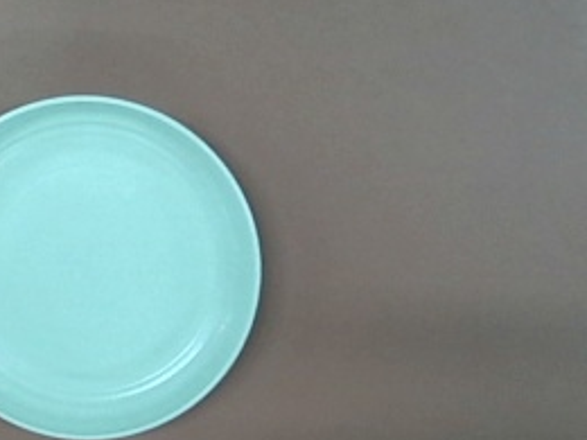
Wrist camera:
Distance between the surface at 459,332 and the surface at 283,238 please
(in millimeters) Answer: ~123 mm
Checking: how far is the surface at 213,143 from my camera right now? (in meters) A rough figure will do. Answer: Maybe 0.51 m.
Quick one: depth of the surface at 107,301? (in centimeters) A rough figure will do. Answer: The surface at 107,301 sits about 51 cm away.
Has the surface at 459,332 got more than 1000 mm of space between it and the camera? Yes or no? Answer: no
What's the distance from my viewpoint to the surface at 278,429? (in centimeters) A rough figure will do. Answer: Roughly 54 cm from the viewpoint.
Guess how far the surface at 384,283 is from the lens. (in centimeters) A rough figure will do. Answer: Depth: 54 cm.
